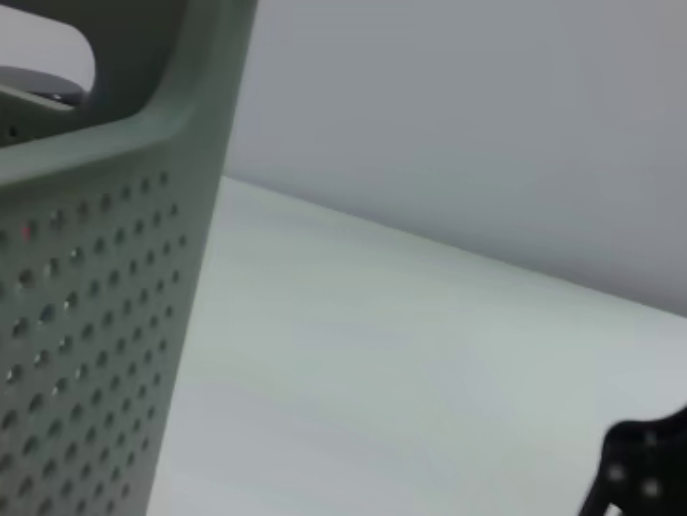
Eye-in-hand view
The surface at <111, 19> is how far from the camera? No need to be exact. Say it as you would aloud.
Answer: Thirty-five centimetres.
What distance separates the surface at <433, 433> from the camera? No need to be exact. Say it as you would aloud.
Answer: Fifty-one centimetres.
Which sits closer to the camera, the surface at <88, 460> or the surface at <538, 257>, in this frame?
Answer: The surface at <88, 460>.
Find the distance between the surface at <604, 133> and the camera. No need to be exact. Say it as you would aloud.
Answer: Eighty-one centimetres.
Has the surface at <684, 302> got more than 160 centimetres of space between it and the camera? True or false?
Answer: False.
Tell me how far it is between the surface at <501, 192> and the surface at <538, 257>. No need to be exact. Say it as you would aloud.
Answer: Five centimetres.
